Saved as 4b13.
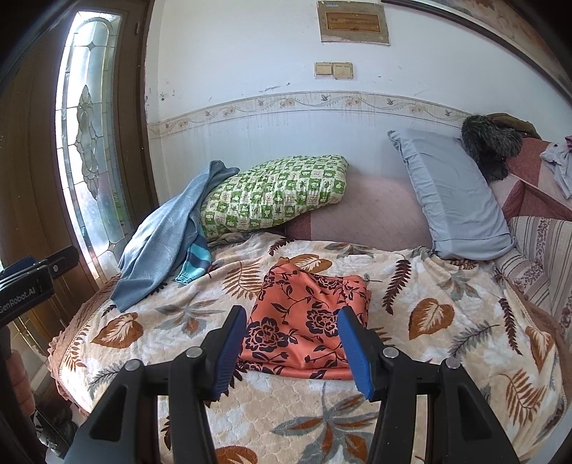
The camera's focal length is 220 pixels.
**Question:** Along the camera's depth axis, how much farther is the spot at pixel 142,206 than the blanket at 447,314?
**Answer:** 61.7 cm

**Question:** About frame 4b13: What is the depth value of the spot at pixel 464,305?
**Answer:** 43.9 cm

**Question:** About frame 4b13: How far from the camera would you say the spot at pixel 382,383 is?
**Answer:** 6.7 cm

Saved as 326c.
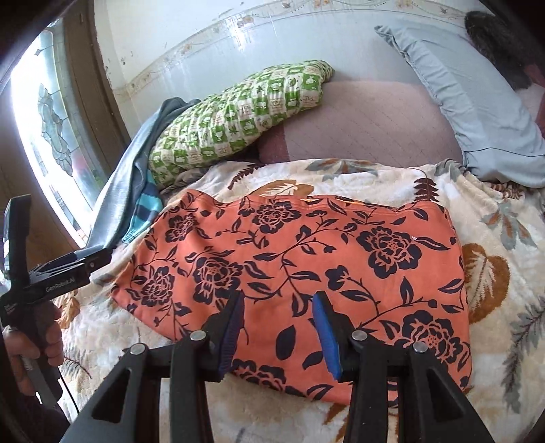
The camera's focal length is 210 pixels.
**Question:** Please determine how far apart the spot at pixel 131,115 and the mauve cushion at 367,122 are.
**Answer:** 123.1 cm

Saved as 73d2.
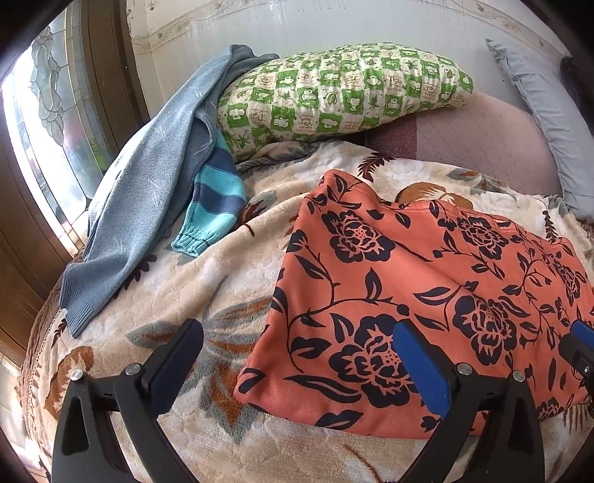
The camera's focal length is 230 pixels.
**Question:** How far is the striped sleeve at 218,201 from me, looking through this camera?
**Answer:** 31.9 cm

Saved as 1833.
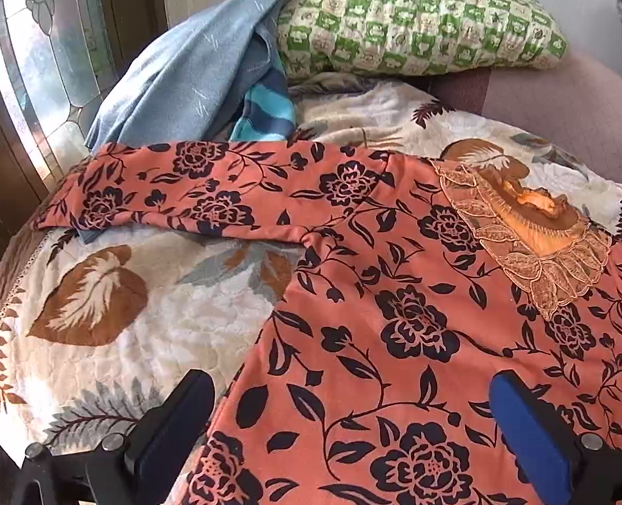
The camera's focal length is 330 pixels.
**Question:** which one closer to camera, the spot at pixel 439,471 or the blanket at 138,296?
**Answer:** the spot at pixel 439,471

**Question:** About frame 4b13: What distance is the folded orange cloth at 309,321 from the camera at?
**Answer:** 40.0 cm

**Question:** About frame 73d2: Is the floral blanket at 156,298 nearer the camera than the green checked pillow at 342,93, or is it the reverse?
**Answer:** the floral blanket

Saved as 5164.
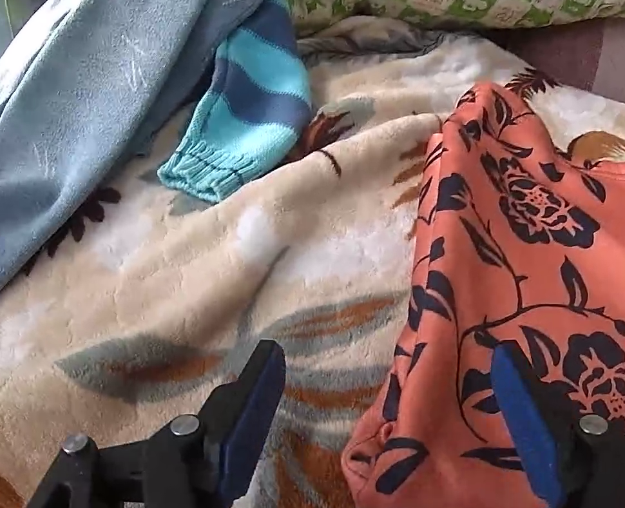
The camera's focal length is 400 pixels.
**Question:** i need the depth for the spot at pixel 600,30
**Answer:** 31.7 cm

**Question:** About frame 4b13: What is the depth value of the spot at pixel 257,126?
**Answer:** 93.3 cm

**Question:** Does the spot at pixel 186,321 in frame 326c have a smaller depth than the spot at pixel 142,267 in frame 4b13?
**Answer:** yes

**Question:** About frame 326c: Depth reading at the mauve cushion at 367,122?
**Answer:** 40.1 cm

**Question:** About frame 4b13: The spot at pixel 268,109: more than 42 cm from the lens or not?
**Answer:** yes

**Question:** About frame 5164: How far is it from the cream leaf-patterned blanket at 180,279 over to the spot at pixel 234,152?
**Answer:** 10.1 cm

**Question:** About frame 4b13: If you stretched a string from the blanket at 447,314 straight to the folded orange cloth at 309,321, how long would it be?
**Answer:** 35.7 cm

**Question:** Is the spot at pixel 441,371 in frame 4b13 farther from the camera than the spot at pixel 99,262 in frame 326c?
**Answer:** no

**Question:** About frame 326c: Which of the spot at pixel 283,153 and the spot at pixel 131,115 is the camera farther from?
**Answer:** the spot at pixel 131,115

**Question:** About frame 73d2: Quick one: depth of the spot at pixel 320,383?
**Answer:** 13.4 cm

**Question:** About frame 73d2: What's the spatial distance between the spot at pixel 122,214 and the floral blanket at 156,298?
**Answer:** 17.0 cm

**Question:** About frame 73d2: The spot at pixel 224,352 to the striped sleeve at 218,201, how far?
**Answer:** 22.4 cm

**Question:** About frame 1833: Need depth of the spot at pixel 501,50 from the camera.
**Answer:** 38.8 cm

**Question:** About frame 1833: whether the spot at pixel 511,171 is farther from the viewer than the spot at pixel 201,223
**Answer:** yes

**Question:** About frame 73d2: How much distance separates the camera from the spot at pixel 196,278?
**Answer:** 22.9 cm

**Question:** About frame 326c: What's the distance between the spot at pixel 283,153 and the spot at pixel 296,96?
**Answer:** 16.1 cm

